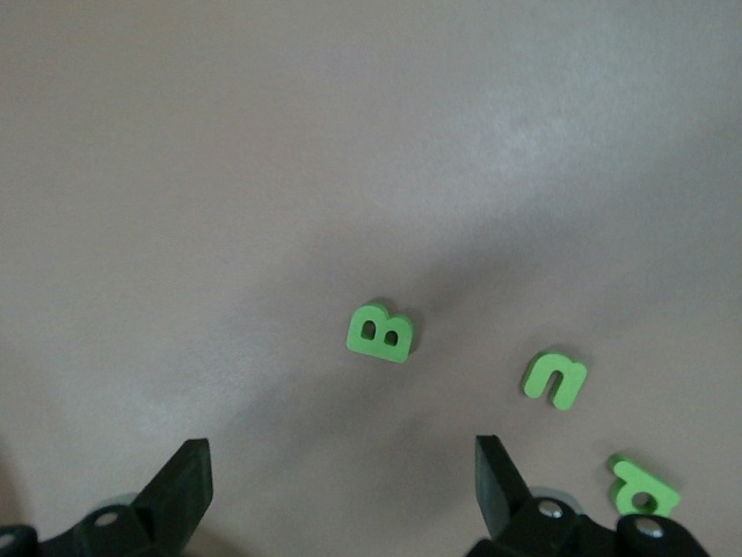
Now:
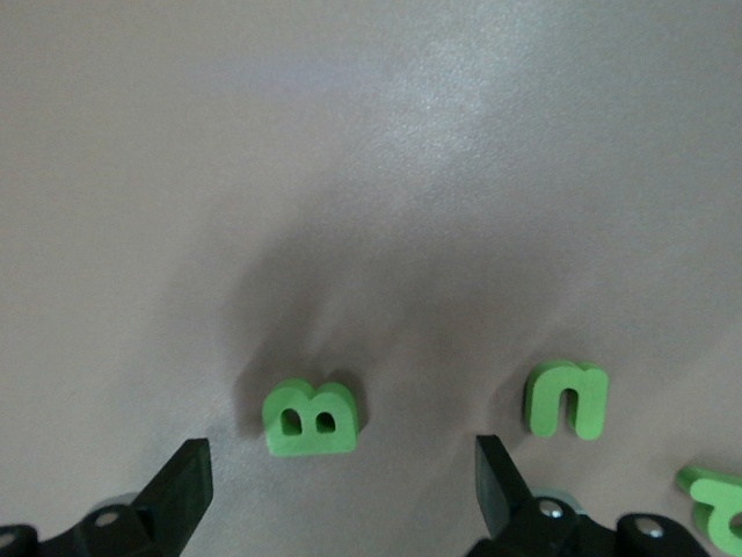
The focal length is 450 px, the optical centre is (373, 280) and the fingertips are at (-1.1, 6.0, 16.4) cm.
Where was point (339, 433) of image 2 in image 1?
[398, 347]
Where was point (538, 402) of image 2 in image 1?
[535, 374]
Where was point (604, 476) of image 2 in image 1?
[561, 441]
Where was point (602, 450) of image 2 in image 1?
[566, 423]
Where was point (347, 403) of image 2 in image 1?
[409, 330]
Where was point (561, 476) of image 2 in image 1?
[533, 433]
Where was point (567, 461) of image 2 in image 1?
[540, 422]
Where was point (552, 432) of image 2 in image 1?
[538, 396]
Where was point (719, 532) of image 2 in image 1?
[624, 501]
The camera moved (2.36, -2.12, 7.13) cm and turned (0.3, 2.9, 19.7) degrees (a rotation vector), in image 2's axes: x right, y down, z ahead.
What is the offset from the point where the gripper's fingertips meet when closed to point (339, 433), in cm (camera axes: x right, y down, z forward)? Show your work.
Match in image 1: (398, 347)
Lens distortion: small
Without the rotation = (398, 347) rotated by (-0.3, -2.9, -19.7) degrees = (397, 341)
Shift in y = 341 - 433 = -92 px
Pixels from centre = 341 - 280 = 61 px
Depth = (focal length * move down - pixels from centre * move ahead) / shift = (450 * (-2.12) - 61 * 7.13) / (-92) = (-954 - 434.93) / (-92) = -1388.93 / (-92) = 15.1 cm
Right of the camera = (x - centre x) * depth / focal length = (339 - 373) * 15.1 / 450 = -1.1 cm
Down from the camera = (y - centre y) * depth / focal length = (433 - 280) * 15.1 / 450 = 5.1 cm
From the fingertips = (right, down, depth) - fingertips = (-1.1, 5.1, 15.1) - (-1.1, 6.0, 16.4) = (0.0, -0.9, -1.3) cm
Between the fingers? yes
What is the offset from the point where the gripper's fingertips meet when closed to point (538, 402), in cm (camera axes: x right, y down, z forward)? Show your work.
Match in image 1: (535, 374)
Lens distortion: small
Without the rotation = (535, 374) rotated by (-0.3, -2.9, -19.7) degrees = (532, 319)
Shift in y = 319 - 402 = -83 px
Pixels from centre = 319 - 280 = 39 px
Depth = (focal length * move down - pixels from centre * move ahead) / shift = (450 * (-2.12) - 39 * 7.13) / (-83) = (-954 - 278.07) / (-83) = -1232.07 / (-83) = 14.8 cm
Right of the camera = (x - centre x) * depth / focal length = (538 - 373) * 14.8 / 450 = 5.4 cm
Down from the camera = (y - centre y) * depth / focal length = (402 - 280) * 14.8 / 450 = 4.0 cm
From the fingertips = (right, down, depth) - fingertips = (5.4, 4.0, 14.8) - (-1.1, 6.0, 16.4) = (6.5, -2.0, -1.6) cm
Between the fingers? no
